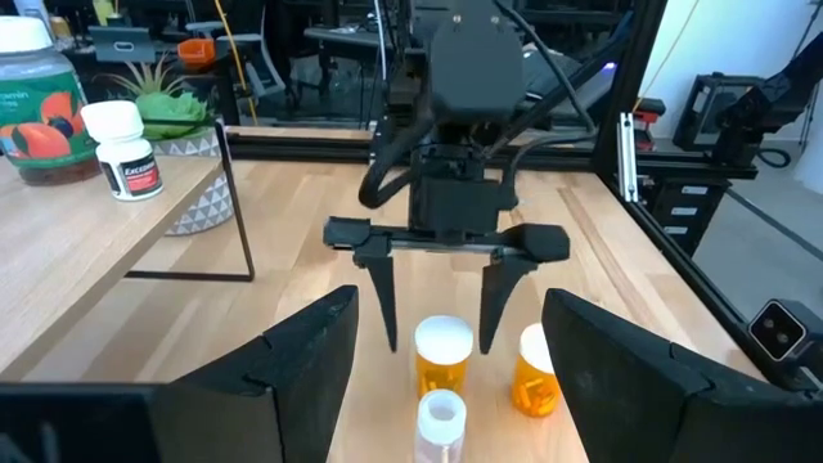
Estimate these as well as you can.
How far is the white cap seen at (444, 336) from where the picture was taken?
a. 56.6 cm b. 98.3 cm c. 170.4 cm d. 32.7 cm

d

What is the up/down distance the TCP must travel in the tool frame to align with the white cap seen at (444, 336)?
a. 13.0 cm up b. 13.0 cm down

b

